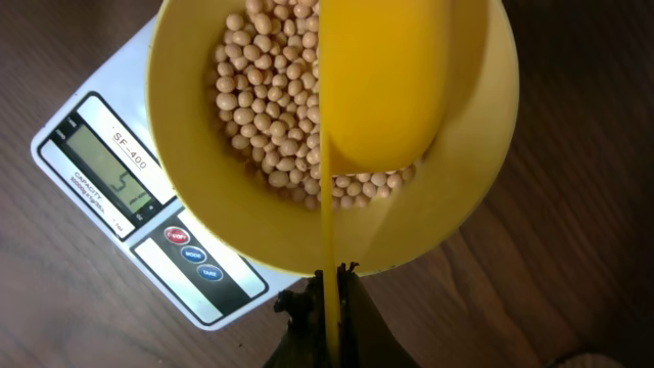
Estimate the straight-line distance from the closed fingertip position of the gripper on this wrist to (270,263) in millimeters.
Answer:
32

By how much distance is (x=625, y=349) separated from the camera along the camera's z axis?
22.5 centimetres

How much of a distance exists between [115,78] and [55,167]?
0.065 meters

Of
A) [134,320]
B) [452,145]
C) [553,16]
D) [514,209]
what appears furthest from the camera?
[134,320]

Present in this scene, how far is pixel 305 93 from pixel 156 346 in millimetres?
208

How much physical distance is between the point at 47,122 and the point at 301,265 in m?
0.179

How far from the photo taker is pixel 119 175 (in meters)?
0.180

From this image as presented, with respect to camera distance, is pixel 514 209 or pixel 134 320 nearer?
pixel 514 209

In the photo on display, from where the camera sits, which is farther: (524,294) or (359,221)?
(524,294)

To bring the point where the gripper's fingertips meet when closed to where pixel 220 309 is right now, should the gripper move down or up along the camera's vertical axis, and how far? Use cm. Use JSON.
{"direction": "down", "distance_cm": 4.2}

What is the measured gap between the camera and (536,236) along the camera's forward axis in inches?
8.08

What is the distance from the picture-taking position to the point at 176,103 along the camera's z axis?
116 millimetres

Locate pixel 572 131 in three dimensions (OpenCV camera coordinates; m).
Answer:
(0.143, -0.029, 0.189)

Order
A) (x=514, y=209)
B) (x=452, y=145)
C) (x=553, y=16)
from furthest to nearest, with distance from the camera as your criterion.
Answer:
(x=514, y=209) → (x=553, y=16) → (x=452, y=145)

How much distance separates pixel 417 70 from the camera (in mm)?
95

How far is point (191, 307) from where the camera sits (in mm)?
203

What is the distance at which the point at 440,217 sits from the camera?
0.121m

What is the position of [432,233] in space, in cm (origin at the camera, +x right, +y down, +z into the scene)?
(3.9, 1.8, 11.9)

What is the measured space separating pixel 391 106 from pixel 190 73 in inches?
2.86

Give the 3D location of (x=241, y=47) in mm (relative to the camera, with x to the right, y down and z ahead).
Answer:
(-31, -52, 127)

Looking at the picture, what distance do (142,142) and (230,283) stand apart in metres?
0.092

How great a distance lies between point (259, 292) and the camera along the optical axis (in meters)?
0.194

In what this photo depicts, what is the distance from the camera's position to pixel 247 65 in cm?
13.1

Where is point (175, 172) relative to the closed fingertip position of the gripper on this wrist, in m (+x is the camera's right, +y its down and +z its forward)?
(-0.051, -0.038, 0.019)

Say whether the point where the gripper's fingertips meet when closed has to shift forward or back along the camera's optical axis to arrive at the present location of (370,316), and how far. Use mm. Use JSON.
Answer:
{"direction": "back", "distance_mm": 29}

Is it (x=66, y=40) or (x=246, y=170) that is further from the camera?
(x=66, y=40)

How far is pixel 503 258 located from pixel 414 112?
156mm
